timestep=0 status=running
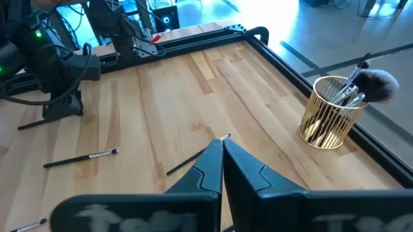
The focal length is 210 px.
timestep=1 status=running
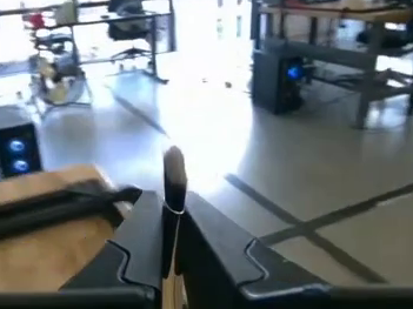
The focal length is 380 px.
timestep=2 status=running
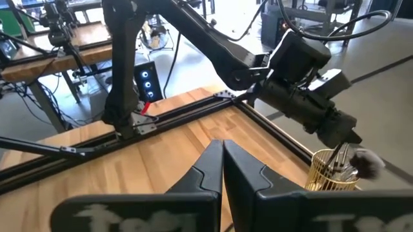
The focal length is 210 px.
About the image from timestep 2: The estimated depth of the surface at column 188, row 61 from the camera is three hundred twenty-eight centimetres.
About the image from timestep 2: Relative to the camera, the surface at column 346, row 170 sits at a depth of thirty-eight centimetres.
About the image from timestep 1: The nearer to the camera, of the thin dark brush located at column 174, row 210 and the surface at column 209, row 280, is the surface at column 209, row 280.
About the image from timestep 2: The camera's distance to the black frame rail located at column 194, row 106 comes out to seventy-two centimetres.
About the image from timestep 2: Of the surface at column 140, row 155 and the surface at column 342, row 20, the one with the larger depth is the surface at column 342, row 20.
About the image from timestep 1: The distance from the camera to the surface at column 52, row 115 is three hundred forty centimetres.
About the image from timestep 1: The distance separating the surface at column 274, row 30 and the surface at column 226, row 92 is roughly seventy-four centimetres.
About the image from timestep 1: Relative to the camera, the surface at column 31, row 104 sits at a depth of three hundred fifty centimetres.
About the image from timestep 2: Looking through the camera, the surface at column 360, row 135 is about one hundred seventy-two centimetres away.
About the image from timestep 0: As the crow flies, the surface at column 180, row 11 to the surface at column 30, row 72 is three hundred sixteen centimetres.
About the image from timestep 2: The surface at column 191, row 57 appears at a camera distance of three hundred thirty-six centimetres.
